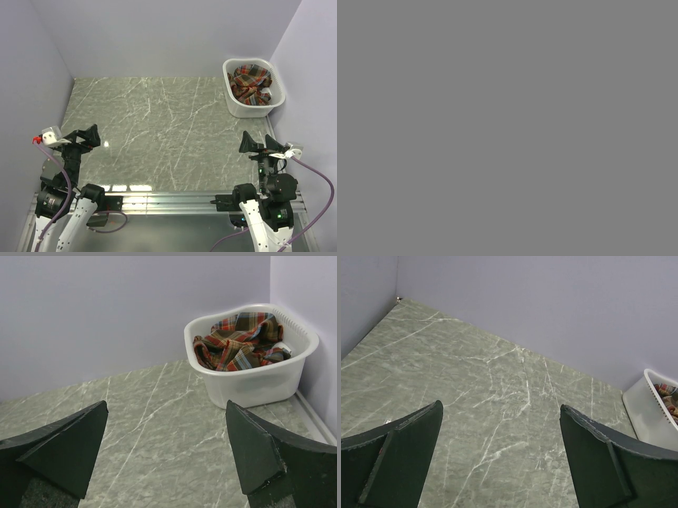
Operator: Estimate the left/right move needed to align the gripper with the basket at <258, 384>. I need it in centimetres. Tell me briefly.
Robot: Looks like 19.9cm to the right.
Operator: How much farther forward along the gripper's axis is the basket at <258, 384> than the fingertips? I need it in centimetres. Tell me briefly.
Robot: 21.6cm or so.
